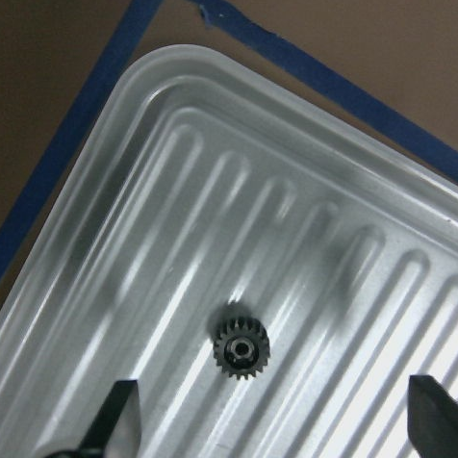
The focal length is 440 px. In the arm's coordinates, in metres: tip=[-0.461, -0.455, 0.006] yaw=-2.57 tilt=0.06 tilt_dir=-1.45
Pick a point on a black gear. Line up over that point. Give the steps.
Black gear: pixel (241, 342)
Going straight down, the gripper lands at: (267, 375)
Error right in the picture: about -0.011 m
Error up in the picture: about 0.016 m
Picture right, in the arm's axes = (cos(yaw), sin(yaw)) = (cos(-2.57), sin(-2.57)) = (-0.841, -0.541)
Picture up, in the arm's axes = (-sin(yaw), cos(yaw)) = (0.541, -0.841)
Move = error right * picture right + error up * picture up = -0.011 * (-0.841, -0.541) + 0.016 * (0.541, -0.841) = (0.018, -0.008) m
New position = tip + move = (-0.461, -0.455) + (0.018, -0.008) = (-0.443, -0.463) m
Length of the move = sqrt(0.018^2 + (-0.008)^2) = 0.01970 m
Lined up before the move (within 0.02 m)? 0.01970 < 0.02, so yes
